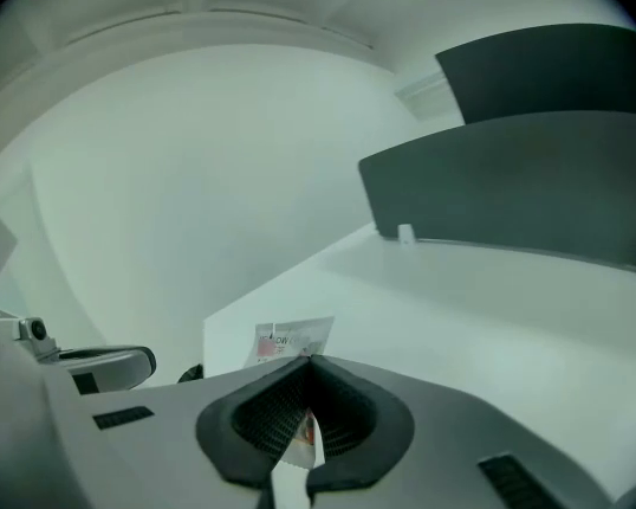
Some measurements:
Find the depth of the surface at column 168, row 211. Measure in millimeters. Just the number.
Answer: 884
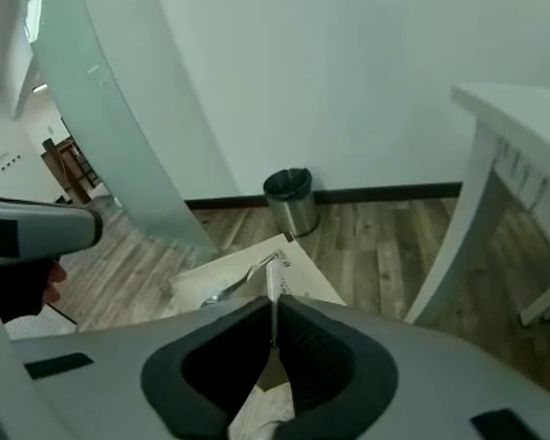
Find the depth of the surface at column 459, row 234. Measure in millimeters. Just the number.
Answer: 254
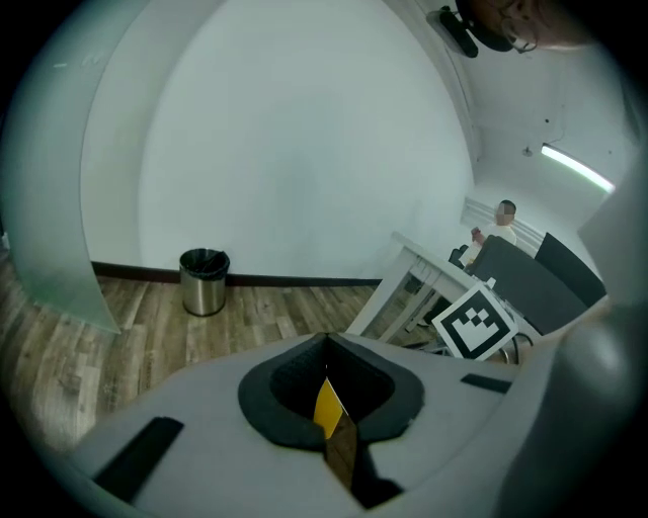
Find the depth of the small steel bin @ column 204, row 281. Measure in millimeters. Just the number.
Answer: 588
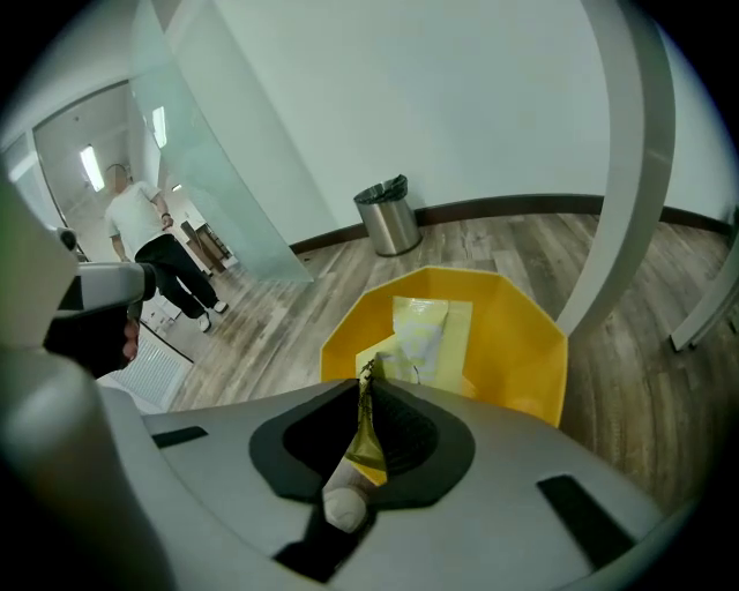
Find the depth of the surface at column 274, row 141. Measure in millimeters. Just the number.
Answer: 759
